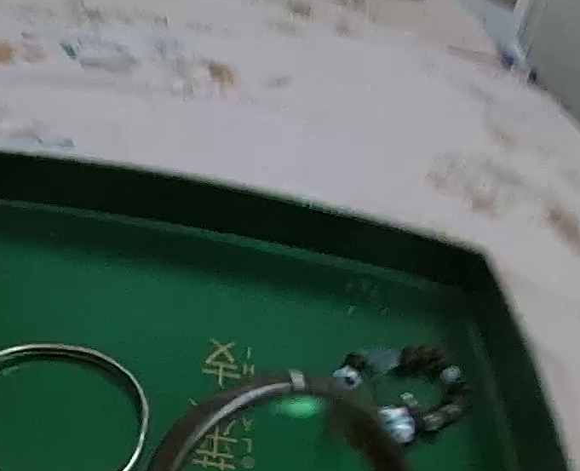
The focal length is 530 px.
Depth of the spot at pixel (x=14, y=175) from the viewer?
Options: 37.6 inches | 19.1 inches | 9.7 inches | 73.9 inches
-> 9.7 inches
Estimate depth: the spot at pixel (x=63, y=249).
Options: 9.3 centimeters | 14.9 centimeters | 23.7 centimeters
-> 23.7 centimeters
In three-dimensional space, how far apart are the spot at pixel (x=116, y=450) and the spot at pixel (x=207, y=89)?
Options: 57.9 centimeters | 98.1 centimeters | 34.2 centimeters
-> 34.2 centimeters
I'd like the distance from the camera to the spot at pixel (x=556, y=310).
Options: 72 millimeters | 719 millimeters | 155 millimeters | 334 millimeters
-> 334 millimeters
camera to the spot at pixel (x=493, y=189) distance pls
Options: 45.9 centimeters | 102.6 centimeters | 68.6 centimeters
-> 45.9 centimeters
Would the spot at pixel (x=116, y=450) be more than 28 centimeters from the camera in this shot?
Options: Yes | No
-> No
